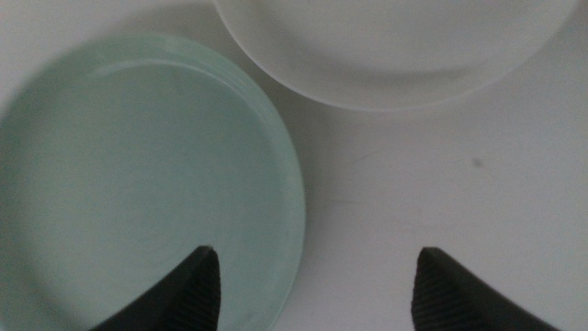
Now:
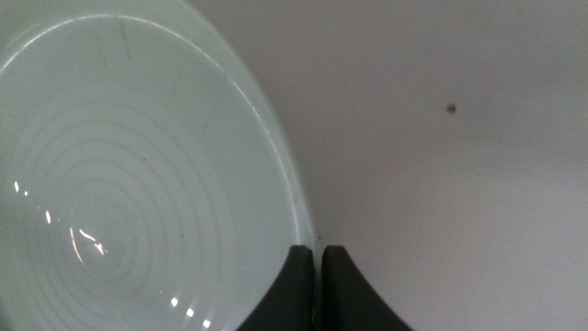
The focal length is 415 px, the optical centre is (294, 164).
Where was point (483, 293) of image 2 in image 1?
out of view
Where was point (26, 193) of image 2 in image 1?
out of view
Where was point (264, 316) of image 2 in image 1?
on the gripper
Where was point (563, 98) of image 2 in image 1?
out of view
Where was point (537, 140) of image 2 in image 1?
out of view
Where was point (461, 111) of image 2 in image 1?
out of view
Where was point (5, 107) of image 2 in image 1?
out of view
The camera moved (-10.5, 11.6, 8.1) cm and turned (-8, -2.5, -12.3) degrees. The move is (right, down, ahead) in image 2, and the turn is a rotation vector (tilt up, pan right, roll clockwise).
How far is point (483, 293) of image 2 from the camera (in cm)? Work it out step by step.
Match in image 1: out of view, so can't triangulate
Estimated depth: about 16.2 cm
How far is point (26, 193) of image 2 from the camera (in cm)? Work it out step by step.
Match in image 1: out of view, so can't triangulate
Estimated depth: about 19.2 cm
